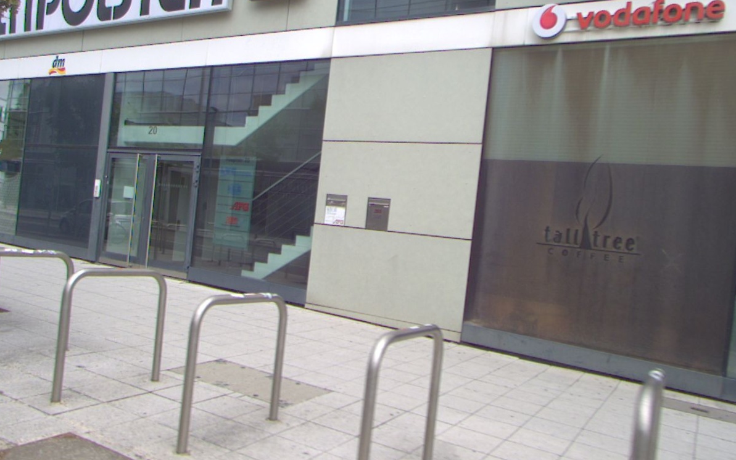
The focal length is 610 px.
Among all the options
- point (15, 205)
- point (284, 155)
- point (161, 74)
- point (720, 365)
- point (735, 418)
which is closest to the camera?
point (735, 418)

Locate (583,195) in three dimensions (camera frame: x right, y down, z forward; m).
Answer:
(2.60, -0.40, 7.40)

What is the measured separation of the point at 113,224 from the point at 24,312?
580 cm

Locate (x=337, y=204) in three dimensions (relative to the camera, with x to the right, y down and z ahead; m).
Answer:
(-0.47, -0.37, 9.20)

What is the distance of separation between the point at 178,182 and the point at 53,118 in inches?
114

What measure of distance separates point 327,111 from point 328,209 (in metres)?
2.53

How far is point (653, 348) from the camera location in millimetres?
6949

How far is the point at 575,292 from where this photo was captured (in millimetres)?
7427

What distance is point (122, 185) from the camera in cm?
1253

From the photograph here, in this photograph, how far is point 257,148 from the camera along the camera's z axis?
36.8ft

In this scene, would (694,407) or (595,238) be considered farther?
(595,238)

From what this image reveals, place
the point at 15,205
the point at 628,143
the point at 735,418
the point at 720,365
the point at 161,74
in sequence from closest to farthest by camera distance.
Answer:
the point at 735,418
the point at 720,365
the point at 628,143
the point at 161,74
the point at 15,205

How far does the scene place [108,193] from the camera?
38.4 ft

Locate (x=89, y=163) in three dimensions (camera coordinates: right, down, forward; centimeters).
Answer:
(-574, -132, 1249)

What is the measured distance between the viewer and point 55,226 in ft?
42.3

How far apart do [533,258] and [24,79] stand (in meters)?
12.1

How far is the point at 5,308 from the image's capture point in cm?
702

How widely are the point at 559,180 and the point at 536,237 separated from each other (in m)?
0.74

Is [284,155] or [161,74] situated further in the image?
[161,74]

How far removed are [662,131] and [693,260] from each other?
1441 mm

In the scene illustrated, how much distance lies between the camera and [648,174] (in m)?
7.09

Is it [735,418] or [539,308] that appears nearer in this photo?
[735,418]

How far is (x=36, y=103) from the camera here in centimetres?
1351
